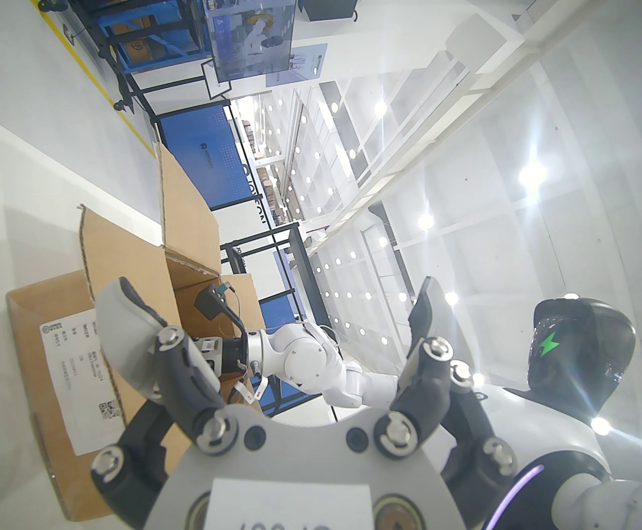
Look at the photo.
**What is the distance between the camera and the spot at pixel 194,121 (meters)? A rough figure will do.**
3.19 m

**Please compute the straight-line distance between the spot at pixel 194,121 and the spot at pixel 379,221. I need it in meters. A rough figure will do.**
4.80 m

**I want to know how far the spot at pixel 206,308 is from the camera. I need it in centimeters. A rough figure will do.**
34 cm

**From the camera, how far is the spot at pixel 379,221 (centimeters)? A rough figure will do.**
641 cm

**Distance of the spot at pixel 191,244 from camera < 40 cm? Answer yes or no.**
Yes

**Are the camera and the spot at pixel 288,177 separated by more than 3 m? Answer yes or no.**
Yes

